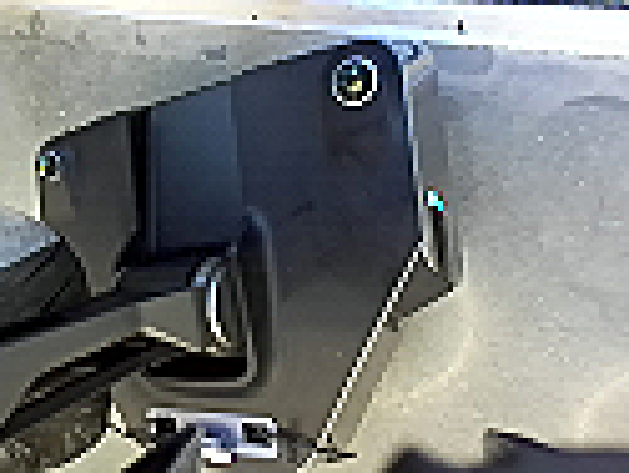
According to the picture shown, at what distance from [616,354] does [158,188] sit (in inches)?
28.80

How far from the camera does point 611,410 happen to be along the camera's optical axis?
72.7 centimetres

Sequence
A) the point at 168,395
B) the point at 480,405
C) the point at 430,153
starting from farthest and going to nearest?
the point at 480,405 → the point at 168,395 → the point at 430,153

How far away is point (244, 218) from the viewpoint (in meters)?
0.604

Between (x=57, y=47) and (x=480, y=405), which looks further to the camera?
(x=57, y=47)

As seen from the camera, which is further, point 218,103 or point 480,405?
point 480,405

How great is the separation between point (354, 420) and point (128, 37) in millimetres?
832

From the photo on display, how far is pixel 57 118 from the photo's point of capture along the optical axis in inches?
39.40

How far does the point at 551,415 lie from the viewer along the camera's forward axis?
2.470 feet

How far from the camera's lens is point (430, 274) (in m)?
0.545

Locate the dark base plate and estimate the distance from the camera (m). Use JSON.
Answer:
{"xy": [319, 213], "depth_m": 0.556}

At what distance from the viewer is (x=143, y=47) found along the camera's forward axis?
0.892 m

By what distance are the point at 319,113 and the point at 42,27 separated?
0.811 meters

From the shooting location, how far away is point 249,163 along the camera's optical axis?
23.45 inches

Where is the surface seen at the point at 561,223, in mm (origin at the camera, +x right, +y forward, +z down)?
(365, 707, -19)

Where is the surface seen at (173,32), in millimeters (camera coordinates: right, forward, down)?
(-272, 862, -395)

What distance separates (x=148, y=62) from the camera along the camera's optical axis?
0.893 metres

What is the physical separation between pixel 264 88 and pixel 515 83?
1.234 feet
